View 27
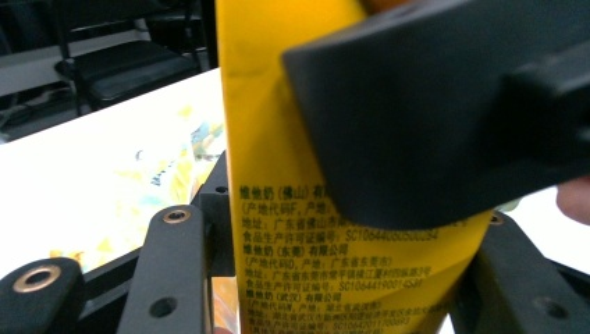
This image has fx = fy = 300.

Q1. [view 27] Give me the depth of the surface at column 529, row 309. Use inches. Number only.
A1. 2.0

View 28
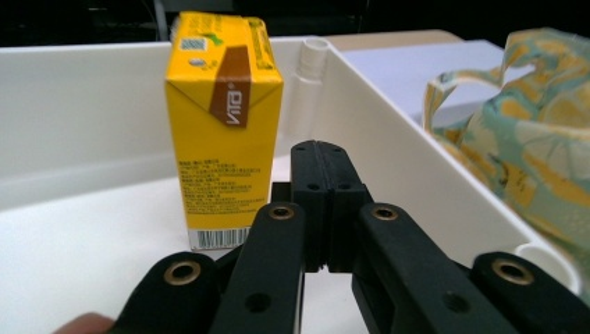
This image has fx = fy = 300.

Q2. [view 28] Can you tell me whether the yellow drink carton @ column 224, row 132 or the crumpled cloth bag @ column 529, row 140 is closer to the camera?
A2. yellow drink carton

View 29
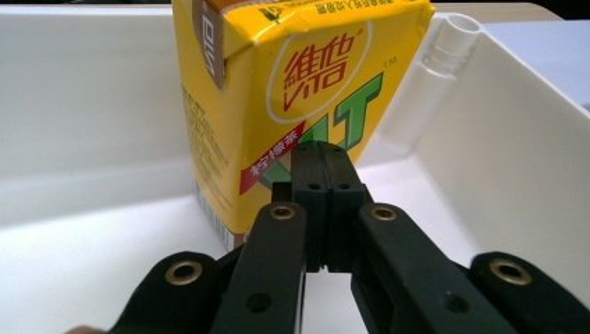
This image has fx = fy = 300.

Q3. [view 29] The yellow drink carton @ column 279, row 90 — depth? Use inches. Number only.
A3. 3.1

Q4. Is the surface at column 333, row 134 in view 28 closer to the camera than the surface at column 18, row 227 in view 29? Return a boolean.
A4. False

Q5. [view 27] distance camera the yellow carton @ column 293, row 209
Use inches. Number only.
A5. 2.1

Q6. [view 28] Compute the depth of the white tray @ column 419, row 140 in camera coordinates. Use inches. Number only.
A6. 5.7

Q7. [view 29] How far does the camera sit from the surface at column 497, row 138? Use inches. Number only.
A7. 5.7

